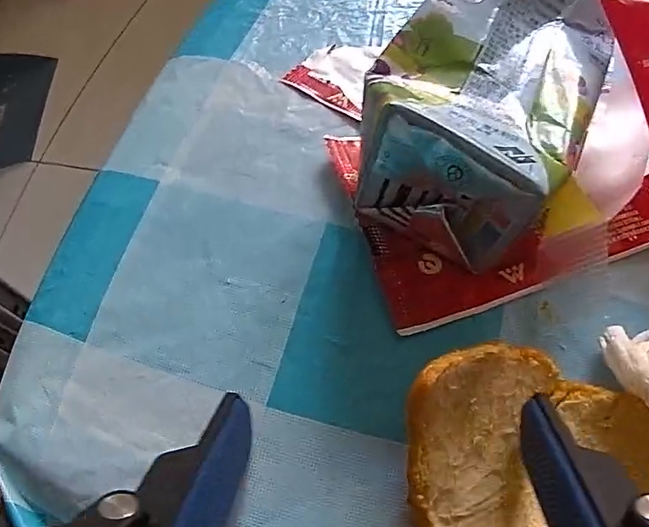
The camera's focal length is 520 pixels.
Relative to the camera, the counter @ (233, 262) sits at a depth of 6 inches.
The photo places the spot at pixel (578, 49) at a depth of 6 inches.
A string stretched from the spot at pixel (561, 227) to the spot at pixel (150, 448) would measure 5 inches.
The range from the camera to the spot at pixel (522, 487) is 4 inches.
